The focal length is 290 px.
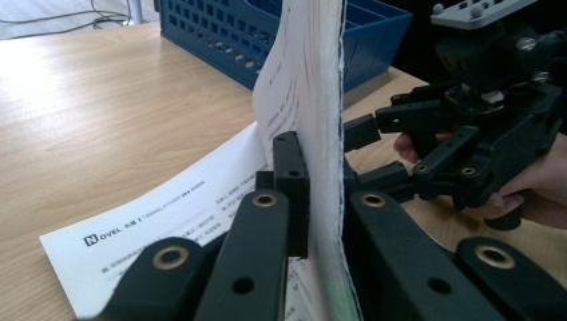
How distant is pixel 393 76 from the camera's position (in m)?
0.460

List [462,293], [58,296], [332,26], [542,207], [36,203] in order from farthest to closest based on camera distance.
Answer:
1. [542,207]
2. [36,203]
3. [58,296]
4. [332,26]
5. [462,293]

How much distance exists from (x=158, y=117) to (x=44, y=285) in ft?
0.534

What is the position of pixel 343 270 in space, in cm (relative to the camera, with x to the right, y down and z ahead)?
(1.5, 2.7, 7.1)

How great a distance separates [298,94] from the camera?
0.328 feet

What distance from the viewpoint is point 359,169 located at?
0.271 meters

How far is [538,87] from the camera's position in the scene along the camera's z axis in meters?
0.172

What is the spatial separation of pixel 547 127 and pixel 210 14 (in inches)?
13.07

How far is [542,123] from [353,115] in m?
0.196

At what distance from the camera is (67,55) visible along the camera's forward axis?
1.070ft

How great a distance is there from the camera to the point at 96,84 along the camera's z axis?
0.293 metres

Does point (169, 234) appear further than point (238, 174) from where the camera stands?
No

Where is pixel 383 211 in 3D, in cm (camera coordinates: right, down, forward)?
(2.5, 1.3, 7.1)

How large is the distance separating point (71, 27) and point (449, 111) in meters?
2.085

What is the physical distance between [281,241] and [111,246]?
0.156 meters

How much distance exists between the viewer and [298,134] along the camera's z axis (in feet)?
0.341

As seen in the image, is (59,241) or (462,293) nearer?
(462,293)

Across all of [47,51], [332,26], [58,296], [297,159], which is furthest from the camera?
[47,51]

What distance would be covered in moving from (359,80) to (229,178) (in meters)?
0.261

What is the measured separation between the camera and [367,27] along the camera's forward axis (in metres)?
0.322

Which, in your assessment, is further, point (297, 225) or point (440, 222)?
point (440, 222)

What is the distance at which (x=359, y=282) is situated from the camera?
2.79 inches

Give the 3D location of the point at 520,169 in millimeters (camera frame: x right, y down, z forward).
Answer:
(138, 5, 165)
